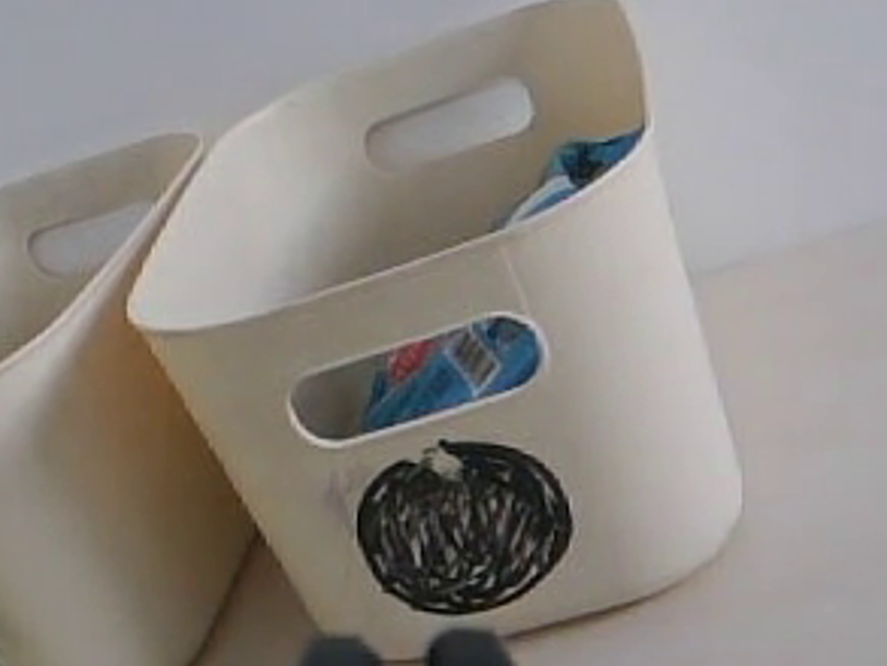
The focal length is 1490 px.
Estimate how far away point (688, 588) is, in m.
0.483
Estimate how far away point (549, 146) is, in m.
0.645
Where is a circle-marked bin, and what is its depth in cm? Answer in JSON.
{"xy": [331, 243], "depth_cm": 66.0}
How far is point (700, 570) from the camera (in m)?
0.488
